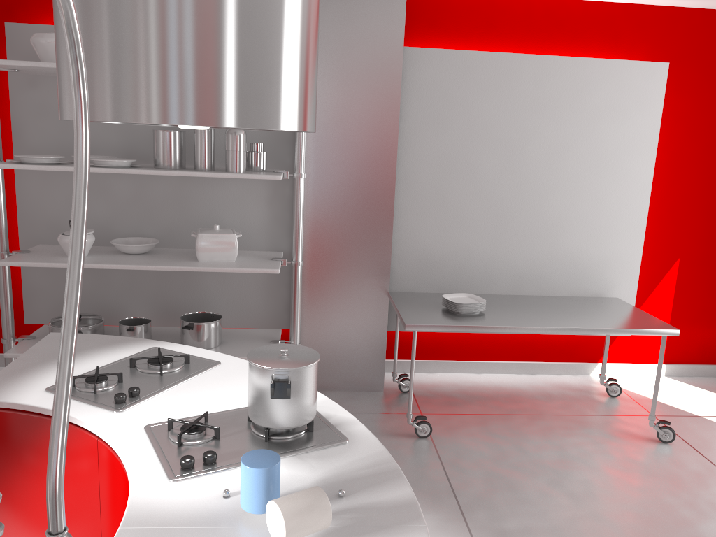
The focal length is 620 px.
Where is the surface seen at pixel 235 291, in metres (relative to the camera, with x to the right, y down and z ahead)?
(-0.79, 0.15, 3.98)

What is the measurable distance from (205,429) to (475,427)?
241cm

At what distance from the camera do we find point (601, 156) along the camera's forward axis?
3991 millimetres

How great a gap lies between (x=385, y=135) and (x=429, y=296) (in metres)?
1.04

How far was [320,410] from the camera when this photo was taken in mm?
1764

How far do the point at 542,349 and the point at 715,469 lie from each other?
56.9 inches

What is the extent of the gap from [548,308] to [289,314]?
163cm

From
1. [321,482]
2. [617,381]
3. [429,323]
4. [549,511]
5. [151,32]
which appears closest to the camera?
[151,32]

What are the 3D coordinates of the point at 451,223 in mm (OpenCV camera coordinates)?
(603, -291, 4003)

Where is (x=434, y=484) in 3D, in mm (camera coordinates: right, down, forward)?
(375, 1060, 3037)

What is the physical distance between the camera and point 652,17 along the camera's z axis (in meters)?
4.13

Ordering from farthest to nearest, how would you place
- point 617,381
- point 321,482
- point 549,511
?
1. point 617,381
2. point 549,511
3. point 321,482

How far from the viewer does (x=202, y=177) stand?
382 centimetres

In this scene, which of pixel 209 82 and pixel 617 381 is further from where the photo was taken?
pixel 617 381

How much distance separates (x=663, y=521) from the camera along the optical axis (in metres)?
2.83

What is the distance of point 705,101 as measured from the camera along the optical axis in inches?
168

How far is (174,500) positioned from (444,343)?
132 inches

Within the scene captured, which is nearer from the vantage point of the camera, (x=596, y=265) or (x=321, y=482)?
(x=321, y=482)

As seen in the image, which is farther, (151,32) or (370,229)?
(370,229)

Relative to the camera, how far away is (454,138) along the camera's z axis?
3.89 m

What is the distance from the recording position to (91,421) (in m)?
1.63

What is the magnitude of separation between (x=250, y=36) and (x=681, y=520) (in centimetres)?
281

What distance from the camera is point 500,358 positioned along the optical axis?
14.9ft
